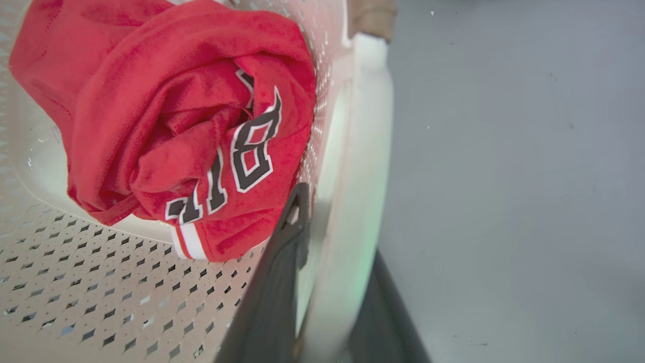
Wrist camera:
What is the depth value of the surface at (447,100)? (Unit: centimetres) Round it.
Approximately 46 cm.

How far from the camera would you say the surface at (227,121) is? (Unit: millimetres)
That's 159 mm.

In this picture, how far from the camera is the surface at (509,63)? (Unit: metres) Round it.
Maybe 0.44 m.

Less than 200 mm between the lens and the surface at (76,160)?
yes

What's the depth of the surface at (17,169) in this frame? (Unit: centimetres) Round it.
I'd say 23 cm.

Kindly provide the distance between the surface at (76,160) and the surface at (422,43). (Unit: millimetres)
Close to 478 mm.

